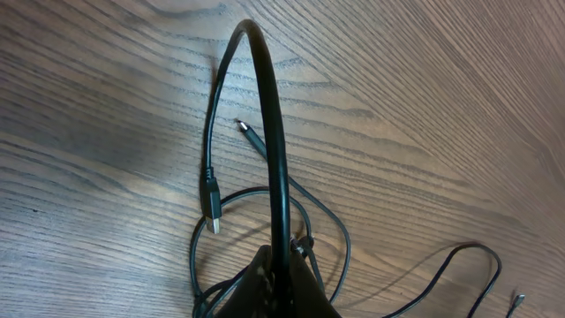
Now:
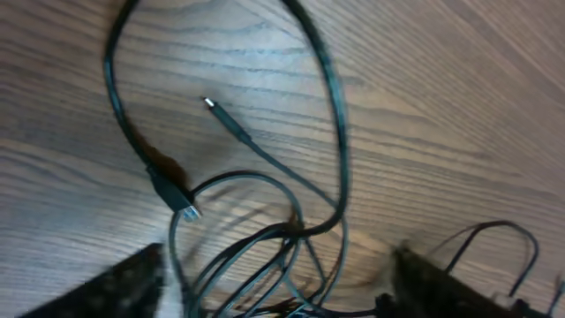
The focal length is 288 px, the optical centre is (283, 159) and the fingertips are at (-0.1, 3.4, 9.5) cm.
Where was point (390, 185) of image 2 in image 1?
[385, 205]
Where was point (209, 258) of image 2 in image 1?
[221, 266]
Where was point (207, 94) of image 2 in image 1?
[241, 118]
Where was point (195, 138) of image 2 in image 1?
[226, 156]
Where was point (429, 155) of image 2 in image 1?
[419, 180]
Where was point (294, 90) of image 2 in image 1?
[315, 118]
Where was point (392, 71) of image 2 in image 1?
[397, 107]
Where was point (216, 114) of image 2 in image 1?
[248, 136]
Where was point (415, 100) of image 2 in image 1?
[413, 132]
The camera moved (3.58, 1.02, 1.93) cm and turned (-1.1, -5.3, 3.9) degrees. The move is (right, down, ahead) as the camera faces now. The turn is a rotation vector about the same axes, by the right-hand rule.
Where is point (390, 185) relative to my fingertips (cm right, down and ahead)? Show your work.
Match in image 1: (385, 205)
Lens distortion: small
Corrected for the turn = (385, 205) rotated by (1.1, 5.3, -3.9) degrees = (419, 193)
Shift in x = 419 - 390 = 29 px
Pixels from centre = 419 - 283 = 136 px
Depth = (focal length · move right - pixels from centre · move ahead) / shift = (288 · 3.58 - 136 · 1.93) / 29 = (1031.04 - 262.48) / 29 = 768.56 / 29 = 26.5 cm
Right of the camera = (x - centre x) · depth / focal length = (390 - 283) · 26.5 / 288 = 9.8 cm
Down from the camera = (y - centre y) · depth / focal length = (185 - 159) · 26.5 / 288 = 2.4 cm
From the fingertips = (right, down, depth) - fingertips = (9.8, 2.4, 26.5) - (-0.1, 3.4, 9.5) = (9.9, -1.0, 17.0) cm
If I closed now, would that point be between the fingertips? no
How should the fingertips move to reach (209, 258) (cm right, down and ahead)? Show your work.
Match in image 1: (221, 266)
Lens distortion: small
Corrected for the turn = (221, 266) rotated by (1.1, 5.3, -3.9) degrees = (256, 261)
Shift in x = 256 - 209 = 47 px
Pixels from centre = 256 - 283 = -27 px
Depth = (focal length · move right - pixels from centre · move ahead) / shift = (288 · 3.58 - (-27) · 1.93) / 47 = (1031.04 - (-52.11)) / 47 = 1083.15 / 47 = 23.0 cm
Right of the camera = (x - centre x) · depth / focal length = (209 - 283) · 23.0 / 288 = -5.9 cm
Down from the camera = (y - centre y) · depth / focal length = (258 - 159) · 23.0 / 288 = 7.9 cm
From the fingertips = (right, down, depth) - fingertips = (-5.9, 7.9, 23.0) - (-0.1, 3.4, 9.5) = (-5.8, 4.5, 13.5) cm
If I closed now, would that point be between the fingertips? no
